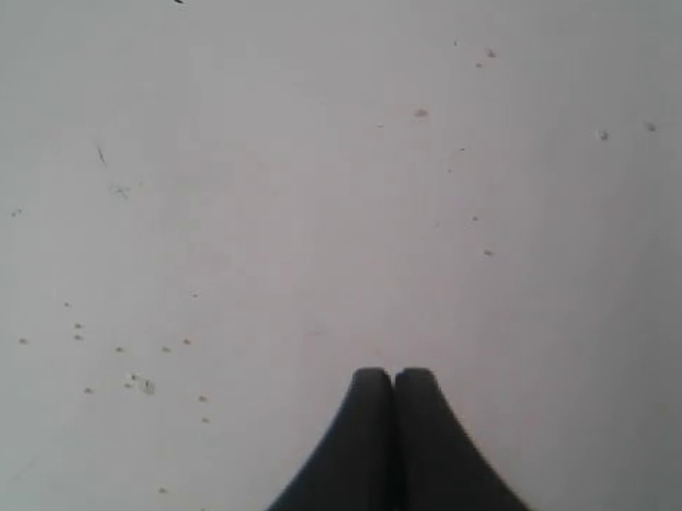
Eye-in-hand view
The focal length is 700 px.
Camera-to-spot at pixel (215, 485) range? 0.246 m, roughly.
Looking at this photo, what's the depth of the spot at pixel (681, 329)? It's 0.269 m away.
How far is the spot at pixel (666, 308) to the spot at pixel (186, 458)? 0.187 m or so.
